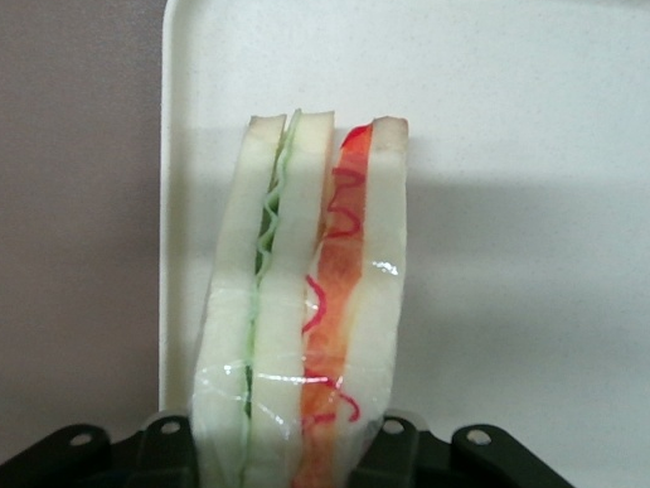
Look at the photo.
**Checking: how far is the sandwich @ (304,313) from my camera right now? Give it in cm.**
Roughly 12.0 cm from the viewpoint.

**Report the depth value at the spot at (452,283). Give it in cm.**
The depth is 19.7 cm.

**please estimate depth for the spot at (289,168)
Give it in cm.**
The depth is 14.5 cm.

